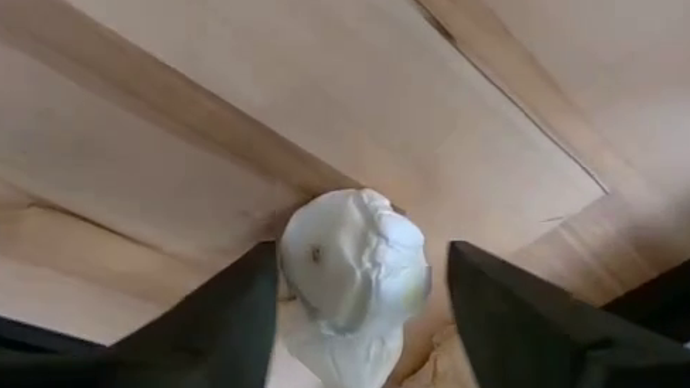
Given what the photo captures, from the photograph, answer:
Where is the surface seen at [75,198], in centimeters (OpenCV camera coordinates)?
(-6.2, 0.1, 10.4)

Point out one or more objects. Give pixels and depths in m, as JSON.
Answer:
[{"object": "white garlic bulb", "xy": [352, 266], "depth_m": 0.099}]

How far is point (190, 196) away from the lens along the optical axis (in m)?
0.108

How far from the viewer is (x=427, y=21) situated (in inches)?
3.41

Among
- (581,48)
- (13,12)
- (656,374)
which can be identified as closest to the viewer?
(656,374)

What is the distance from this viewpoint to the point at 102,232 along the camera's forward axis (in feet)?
0.369

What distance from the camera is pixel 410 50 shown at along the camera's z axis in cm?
9.0

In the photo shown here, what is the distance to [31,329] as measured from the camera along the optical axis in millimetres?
134

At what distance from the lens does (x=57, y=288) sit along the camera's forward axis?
12.5 centimetres

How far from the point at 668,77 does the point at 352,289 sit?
0.085 metres

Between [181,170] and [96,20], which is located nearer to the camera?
[96,20]

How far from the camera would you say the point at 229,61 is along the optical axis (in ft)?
0.283

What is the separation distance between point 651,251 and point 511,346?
0.313 feet

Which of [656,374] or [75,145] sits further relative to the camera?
[75,145]

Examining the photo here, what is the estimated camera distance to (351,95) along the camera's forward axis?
0.095m

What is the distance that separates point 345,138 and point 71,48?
0.183 ft

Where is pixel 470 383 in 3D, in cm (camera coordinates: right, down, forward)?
(3.8, 5.8, 14.2)

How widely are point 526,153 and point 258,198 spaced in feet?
0.219
